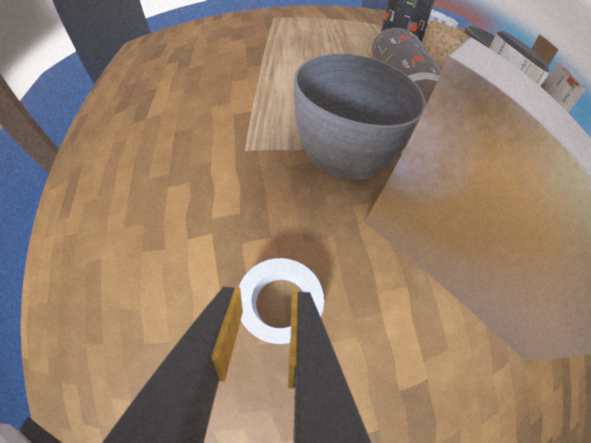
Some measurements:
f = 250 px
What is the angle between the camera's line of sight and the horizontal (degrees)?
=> 65°
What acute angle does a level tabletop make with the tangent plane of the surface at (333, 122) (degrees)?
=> 90°
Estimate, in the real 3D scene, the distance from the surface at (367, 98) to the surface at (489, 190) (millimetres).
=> 151 mm
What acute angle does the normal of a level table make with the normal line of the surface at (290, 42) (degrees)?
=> 0°
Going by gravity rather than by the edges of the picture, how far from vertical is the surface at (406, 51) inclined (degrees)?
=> 65°
